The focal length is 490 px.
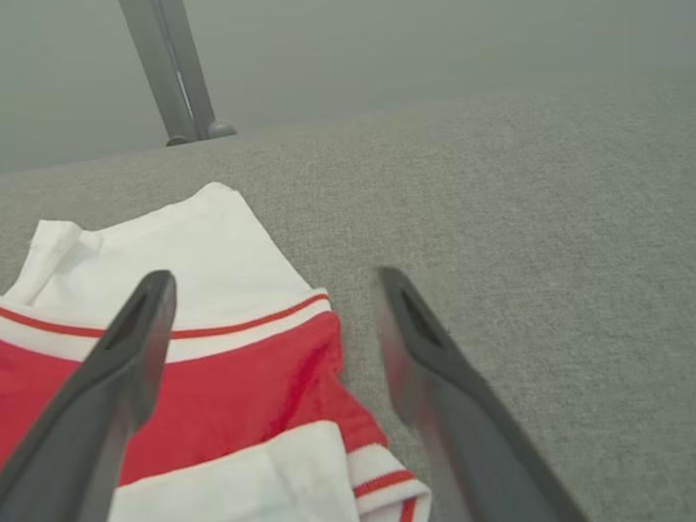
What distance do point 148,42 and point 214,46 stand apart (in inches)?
3.30

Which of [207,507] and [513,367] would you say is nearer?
[207,507]

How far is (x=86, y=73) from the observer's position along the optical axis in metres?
0.588

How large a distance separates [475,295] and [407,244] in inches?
1.60

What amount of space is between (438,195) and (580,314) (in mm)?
92

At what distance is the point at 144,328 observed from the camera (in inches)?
3.28

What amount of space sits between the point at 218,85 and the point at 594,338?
0.576m

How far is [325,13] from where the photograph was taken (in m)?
0.590

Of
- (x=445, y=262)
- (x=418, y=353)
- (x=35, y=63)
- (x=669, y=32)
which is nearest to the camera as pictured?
(x=418, y=353)

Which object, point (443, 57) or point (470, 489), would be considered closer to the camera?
point (470, 489)

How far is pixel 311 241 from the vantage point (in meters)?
0.245

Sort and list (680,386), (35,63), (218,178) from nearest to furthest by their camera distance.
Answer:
(680,386) < (218,178) < (35,63)

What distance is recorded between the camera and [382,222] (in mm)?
253

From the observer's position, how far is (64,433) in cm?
6.2

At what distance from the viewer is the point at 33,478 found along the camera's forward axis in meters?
0.056

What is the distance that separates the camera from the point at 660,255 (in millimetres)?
227

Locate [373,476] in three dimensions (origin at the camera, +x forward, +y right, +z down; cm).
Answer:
(15.0, 0.7, 6.3)

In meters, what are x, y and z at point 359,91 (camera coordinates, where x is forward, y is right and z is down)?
(0.661, 0.014, -0.225)

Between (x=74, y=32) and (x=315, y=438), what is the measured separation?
620 mm

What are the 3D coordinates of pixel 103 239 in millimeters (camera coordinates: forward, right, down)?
(249, -131, -11)

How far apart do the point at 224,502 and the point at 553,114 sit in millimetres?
299

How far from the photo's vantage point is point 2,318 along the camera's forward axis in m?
0.195

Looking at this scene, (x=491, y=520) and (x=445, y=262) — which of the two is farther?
(x=445, y=262)
